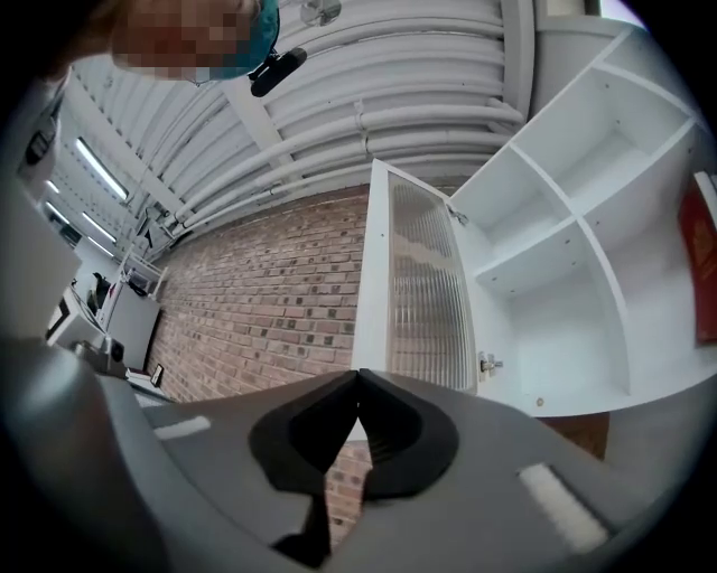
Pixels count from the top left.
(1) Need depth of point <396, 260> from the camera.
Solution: approximately 300 millimeters
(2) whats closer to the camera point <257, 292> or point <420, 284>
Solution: point <420, 284>
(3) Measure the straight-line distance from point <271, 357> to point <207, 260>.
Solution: approximately 1368 millimeters
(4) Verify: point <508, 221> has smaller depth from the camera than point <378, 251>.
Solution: no
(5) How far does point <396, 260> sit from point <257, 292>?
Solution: approximately 915 millimeters
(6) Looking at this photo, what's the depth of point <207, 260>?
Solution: approximately 1328 millimeters
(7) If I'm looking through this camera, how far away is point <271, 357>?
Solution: approximately 708 millimeters
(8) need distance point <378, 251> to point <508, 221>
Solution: approximately 591 millimeters
